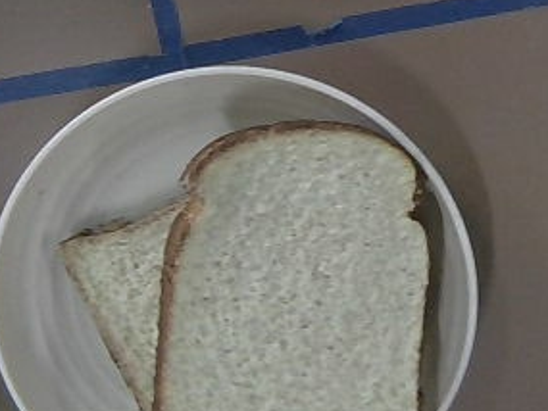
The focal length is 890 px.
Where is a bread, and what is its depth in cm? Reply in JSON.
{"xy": [297, 248], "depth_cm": 33.6}
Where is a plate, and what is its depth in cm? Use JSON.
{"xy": [114, 164], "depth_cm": 36.8}
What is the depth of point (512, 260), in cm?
38.5
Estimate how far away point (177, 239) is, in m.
0.326
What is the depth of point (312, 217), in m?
0.336
